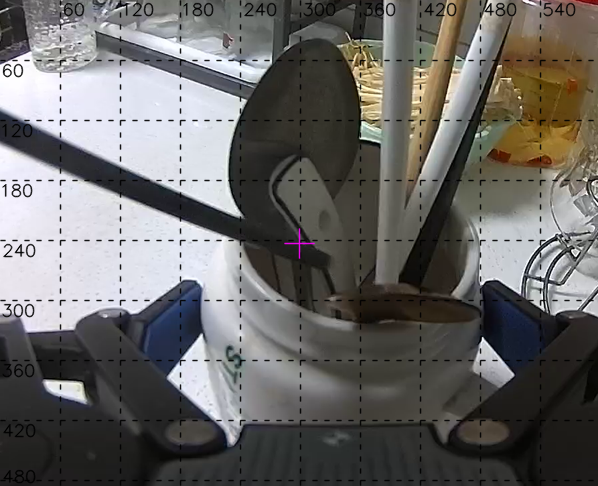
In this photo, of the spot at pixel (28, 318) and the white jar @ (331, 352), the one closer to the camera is the white jar @ (331, 352).
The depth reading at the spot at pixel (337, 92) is 10.3cm.
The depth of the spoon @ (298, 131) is 10.0cm.
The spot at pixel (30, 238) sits 29.0cm from the camera.
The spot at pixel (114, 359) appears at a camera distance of 7.5cm.
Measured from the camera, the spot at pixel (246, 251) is 11.3cm away.
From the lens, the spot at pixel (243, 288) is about 10.6cm away.
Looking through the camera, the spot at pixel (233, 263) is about 10.9cm away.
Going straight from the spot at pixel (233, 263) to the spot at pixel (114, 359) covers 4.0cm.
